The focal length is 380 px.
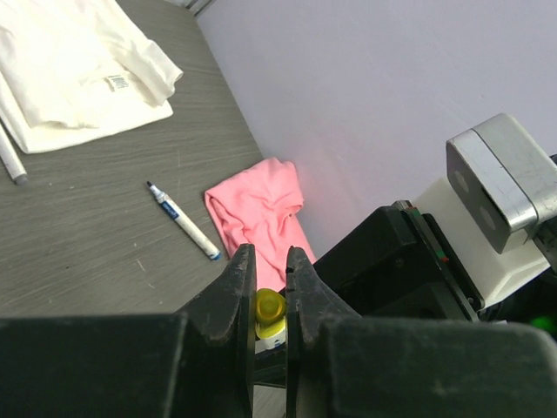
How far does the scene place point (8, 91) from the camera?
1.159 feet

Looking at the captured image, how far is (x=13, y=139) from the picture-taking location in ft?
1.15

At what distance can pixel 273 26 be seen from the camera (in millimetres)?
732

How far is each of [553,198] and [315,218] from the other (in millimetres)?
646

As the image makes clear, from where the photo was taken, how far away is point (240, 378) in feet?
0.27

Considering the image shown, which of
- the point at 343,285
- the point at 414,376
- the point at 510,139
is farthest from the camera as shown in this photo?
the point at 343,285

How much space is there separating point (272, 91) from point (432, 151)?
1.079 ft

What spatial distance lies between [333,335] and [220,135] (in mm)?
619

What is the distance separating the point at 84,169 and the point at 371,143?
48.4 cm

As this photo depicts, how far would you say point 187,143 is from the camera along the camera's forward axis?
1.825 feet

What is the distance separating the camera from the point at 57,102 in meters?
0.37

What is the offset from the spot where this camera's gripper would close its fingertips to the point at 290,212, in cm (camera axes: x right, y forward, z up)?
(2.5, 52.1, 1.3)

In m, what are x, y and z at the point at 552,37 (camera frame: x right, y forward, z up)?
(0.399, 0.547, 0.250)

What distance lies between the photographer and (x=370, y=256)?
0.17 m

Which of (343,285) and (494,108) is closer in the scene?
(343,285)

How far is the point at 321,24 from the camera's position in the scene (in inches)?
27.26

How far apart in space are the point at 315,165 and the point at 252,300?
0.65 metres

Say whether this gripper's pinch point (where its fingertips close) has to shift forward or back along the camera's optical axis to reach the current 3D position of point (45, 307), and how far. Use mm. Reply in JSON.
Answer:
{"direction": "forward", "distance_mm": 168}

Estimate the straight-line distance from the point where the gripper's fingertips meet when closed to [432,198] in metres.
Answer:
0.09

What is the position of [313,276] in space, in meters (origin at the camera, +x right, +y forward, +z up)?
(0.010, 0.111, -0.020)

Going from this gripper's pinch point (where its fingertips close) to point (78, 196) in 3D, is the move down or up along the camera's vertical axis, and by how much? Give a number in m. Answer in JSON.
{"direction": "up", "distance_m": 0.032}

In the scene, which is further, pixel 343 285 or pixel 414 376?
pixel 343 285

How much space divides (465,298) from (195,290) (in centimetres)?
35.8

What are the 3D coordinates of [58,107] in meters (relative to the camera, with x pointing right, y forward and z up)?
(-0.220, 0.371, 0.101)

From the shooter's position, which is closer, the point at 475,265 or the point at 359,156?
the point at 475,265

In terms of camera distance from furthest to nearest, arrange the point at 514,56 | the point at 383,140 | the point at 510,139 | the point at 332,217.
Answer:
the point at 332,217 → the point at 383,140 → the point at 514,56 → the point at 510,139

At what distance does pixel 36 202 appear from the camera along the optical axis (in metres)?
0.34
